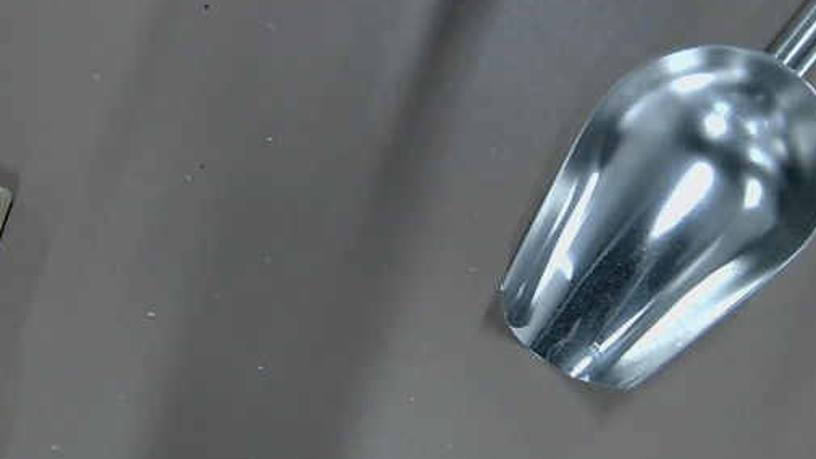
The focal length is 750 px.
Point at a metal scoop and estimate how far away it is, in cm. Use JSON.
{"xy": [695, 181], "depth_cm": 30.3}
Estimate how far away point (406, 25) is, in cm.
33.9
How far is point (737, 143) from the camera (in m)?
0.298
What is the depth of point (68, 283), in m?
0.342
